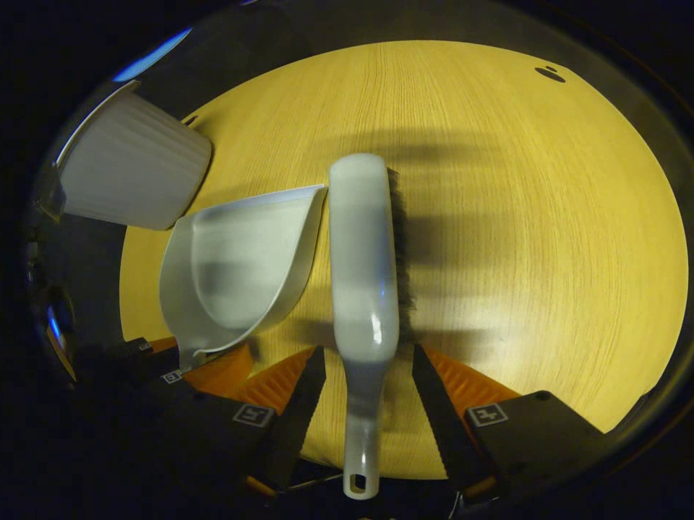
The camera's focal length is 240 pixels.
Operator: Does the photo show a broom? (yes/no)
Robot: Yes.
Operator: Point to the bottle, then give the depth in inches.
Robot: There isn't a bottle in this view.
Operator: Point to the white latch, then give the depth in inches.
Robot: There isn't a white latch in this view.
